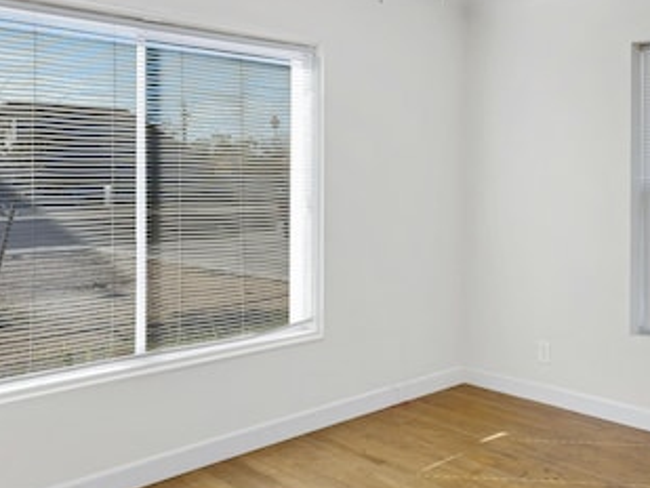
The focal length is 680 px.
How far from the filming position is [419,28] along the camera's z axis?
14.0 ft

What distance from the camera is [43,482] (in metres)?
3.12

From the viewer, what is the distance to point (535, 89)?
162 inches

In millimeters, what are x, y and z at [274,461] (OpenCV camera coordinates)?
(-228, 1079, 3561)

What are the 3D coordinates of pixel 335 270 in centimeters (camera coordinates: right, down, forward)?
(8, 15, 400)

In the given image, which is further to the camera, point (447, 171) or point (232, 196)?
point (447, 171)

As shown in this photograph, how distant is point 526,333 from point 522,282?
1.06 feet

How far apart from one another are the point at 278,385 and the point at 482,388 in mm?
1506

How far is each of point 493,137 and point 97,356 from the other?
8.75ft

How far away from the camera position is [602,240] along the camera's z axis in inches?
150

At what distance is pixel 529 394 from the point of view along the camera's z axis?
4263 mm

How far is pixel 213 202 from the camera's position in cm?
366

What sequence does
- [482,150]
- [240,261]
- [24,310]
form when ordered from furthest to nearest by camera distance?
[482,150]
[240,261]
[24,310]

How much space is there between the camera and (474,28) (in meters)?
4.46

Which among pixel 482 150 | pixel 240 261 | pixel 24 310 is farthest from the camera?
pixel 482 150

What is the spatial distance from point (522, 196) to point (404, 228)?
79cm

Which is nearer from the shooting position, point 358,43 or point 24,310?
point 24,310

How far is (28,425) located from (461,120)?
3.05m

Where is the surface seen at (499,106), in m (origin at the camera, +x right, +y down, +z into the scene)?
(1.16, -0.91, 4.34)

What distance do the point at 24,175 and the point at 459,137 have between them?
105 inches

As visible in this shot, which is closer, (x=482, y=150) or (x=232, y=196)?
(x=232, y=196)

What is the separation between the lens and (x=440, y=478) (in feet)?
10.6

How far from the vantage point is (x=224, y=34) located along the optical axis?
3.57 m
